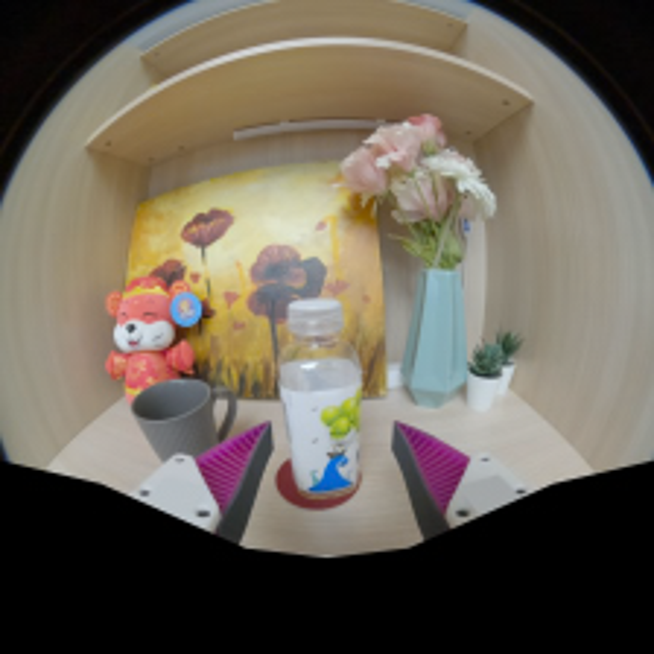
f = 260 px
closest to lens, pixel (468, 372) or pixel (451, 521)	pixel (451, 521)
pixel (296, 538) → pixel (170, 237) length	19.6in
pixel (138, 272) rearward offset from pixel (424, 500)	12.6in
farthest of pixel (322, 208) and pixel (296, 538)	pixel (322, 208)
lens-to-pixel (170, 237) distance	15.5in
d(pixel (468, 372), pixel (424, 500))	12.2in
